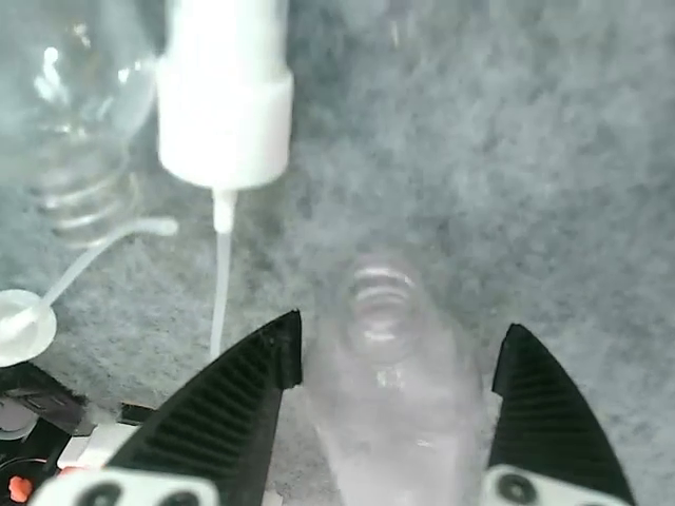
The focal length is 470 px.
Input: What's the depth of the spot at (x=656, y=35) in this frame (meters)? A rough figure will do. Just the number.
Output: 0.08
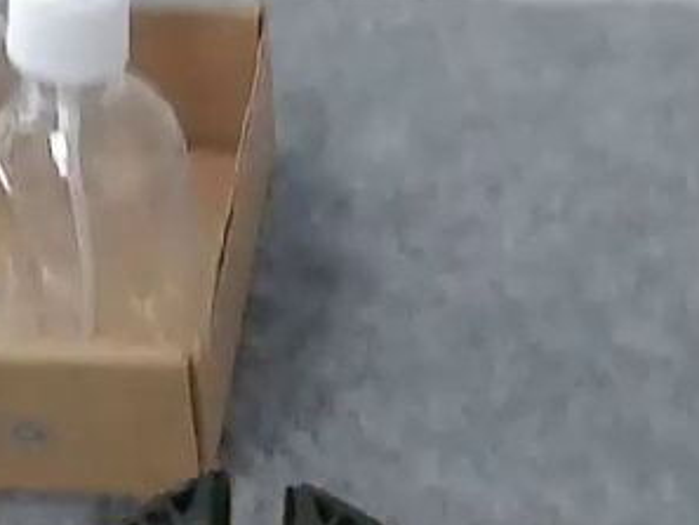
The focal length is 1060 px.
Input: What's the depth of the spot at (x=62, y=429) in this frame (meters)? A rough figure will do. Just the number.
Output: 0.27
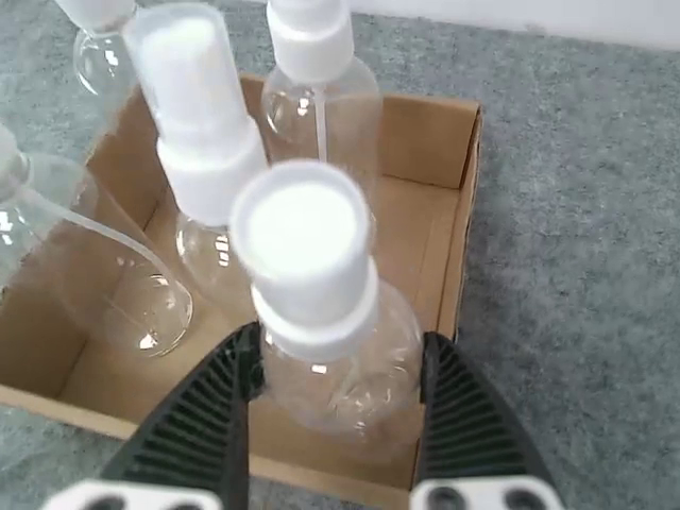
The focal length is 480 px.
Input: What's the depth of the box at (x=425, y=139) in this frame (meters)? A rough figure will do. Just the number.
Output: 0.24
